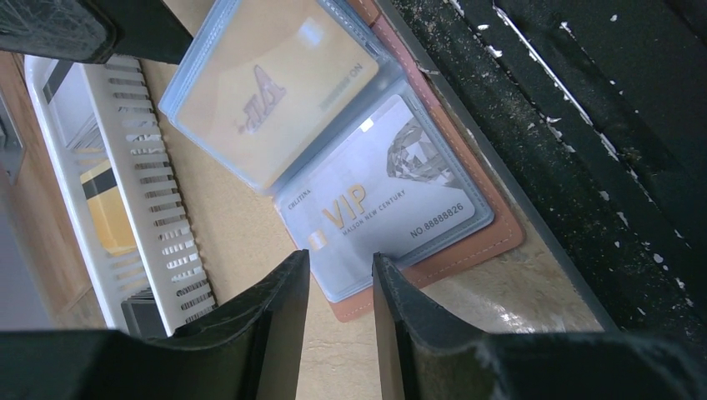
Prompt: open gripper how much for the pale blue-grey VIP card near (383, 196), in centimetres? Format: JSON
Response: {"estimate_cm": 6.1}

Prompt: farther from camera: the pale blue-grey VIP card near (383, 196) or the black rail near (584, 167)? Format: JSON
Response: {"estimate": "pale blue-grey VIP card"}

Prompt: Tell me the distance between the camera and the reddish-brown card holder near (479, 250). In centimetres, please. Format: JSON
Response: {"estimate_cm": 13.6}

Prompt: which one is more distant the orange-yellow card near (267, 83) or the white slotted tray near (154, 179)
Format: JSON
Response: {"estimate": "white slotted tray"}

